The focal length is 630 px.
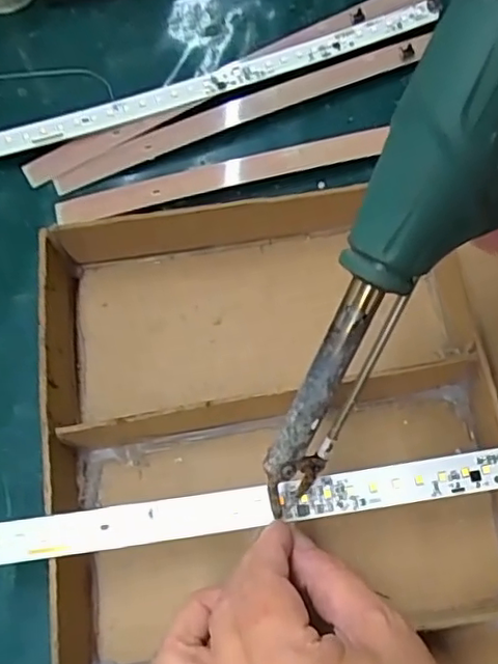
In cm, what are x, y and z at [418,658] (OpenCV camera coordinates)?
(5.8, 11.3, 19.8)

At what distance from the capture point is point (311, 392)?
0.747 feet

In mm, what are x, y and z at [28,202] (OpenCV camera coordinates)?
(-126, -72, 398)

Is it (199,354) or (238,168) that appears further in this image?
(238,168)

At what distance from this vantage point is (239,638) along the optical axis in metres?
0.20

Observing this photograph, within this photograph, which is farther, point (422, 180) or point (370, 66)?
point (370, 66)

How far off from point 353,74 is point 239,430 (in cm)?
23.9

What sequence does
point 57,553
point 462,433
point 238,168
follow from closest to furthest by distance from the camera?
point 57,553
point 462,433
point 238,168

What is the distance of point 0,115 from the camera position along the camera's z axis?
1.401 ft

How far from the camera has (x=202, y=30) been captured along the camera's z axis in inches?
17.60

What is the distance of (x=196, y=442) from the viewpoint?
311mm

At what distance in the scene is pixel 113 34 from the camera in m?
0.45

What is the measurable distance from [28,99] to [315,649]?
384 millimetres

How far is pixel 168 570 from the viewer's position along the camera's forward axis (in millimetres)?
282

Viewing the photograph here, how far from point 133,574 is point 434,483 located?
0.14 m

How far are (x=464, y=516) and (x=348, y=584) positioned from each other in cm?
8.7

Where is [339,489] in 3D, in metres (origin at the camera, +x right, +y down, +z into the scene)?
(0.039, 0.069, 0.262)

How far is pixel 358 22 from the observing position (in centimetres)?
41.9

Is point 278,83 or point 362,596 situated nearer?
point 362,596

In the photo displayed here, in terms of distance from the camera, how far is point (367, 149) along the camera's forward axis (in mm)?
375

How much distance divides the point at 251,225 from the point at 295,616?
0.696 feet

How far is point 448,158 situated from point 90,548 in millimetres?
204

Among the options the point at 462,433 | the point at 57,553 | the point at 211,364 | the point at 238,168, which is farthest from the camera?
the point at 238,168
